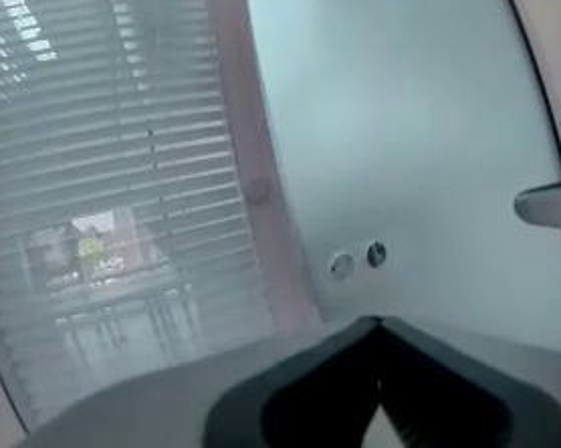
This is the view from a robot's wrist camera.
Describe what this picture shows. A tilted, hazy indoor view shows window blinds on the left, a smooth pale blue-green panel with two small round fittings on the right, and dark gripper fingers at the bottom.
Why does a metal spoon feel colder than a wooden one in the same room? Metal conducts heat away from your hand faster than wood does.
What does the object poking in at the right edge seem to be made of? Metal, or something metallic-looking
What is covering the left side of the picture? It is a set of horizontal slatted blinds.
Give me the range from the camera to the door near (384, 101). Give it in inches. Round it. About 19 inches.
